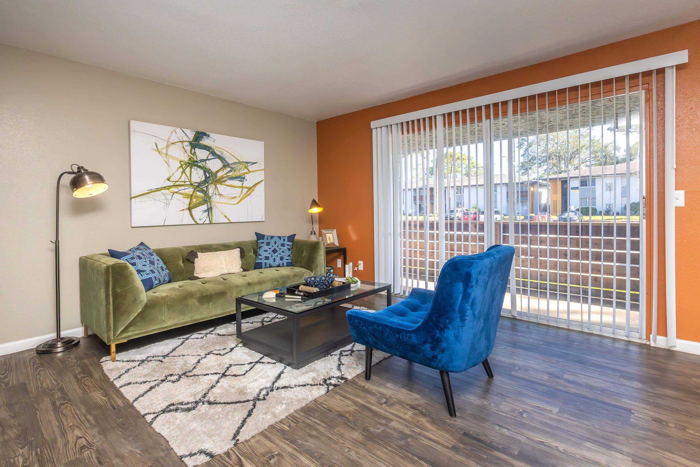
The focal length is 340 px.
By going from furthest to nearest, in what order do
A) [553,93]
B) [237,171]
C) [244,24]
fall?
[237,171], [553,93], [244,24]

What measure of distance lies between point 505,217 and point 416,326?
7.39 ft

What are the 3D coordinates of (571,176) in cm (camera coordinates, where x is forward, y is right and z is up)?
(322, 211, 54)

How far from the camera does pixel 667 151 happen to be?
2.78 meters

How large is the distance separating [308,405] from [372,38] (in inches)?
114

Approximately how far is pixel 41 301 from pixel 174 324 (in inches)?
49.7

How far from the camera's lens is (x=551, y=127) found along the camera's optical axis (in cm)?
334

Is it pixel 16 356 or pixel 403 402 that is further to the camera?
pixel 16 356

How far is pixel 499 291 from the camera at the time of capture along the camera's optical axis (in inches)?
83.7

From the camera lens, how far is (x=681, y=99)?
109 inches

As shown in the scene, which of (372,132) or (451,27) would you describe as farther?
(372,132)

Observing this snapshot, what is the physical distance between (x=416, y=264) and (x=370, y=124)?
2.07 meters

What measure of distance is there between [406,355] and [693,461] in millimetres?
1371

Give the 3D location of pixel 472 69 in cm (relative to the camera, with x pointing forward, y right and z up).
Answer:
(357, 129, 173)

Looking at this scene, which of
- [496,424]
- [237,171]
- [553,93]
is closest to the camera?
[496,424]

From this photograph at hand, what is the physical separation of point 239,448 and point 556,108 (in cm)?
384

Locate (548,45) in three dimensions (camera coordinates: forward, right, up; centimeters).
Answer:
(307, 180, 171)

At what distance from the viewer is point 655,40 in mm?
2850

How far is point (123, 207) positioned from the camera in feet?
11.8

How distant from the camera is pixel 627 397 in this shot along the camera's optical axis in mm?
2080

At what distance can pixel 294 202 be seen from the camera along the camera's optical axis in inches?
209

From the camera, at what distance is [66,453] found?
5.41 feet

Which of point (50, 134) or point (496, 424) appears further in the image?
point (50, 134)
